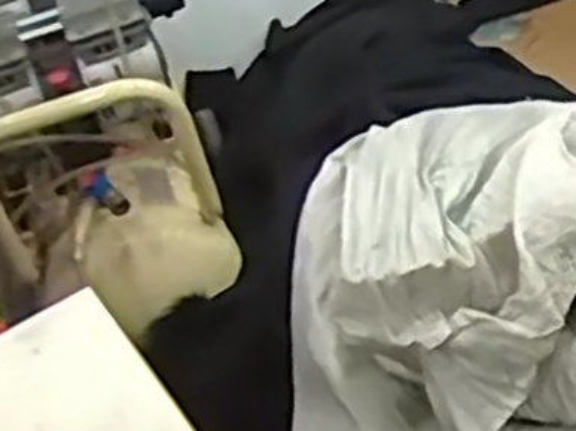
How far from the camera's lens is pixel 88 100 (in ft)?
3.728

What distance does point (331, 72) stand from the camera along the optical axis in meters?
1.752

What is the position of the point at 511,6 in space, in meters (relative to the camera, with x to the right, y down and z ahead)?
(0.469, -0.440, 2.082)

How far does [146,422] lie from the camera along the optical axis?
1.475 feet

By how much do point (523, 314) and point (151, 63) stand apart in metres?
0.816

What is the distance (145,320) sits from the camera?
130.4 cm

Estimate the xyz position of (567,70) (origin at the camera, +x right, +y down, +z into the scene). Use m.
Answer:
(0.538, -0.279, 1.899)

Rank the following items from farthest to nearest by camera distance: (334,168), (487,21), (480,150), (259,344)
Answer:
(487,21) → (259,344) → (334,168) → (480,150)

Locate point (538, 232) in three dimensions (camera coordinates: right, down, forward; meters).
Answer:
(0.161, 0.011, 0.641)

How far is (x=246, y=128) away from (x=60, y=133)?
0.478 meters

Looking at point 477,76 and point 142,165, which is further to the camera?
point 477,76

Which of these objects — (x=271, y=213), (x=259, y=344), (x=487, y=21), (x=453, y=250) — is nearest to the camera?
(x=453, y=250)

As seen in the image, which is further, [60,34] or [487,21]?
[487,21]

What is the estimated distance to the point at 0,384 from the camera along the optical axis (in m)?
0.490

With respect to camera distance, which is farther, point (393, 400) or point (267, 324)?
point (267, 324)

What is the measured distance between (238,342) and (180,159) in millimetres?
260

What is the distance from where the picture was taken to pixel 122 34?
1306 millimetres

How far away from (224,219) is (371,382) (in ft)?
1.961

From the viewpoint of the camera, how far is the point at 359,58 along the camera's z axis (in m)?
1.760

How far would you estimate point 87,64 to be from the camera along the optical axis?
1.321m

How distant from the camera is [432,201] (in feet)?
2.219

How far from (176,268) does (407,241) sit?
70.4 centimetres

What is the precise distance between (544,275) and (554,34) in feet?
4.716
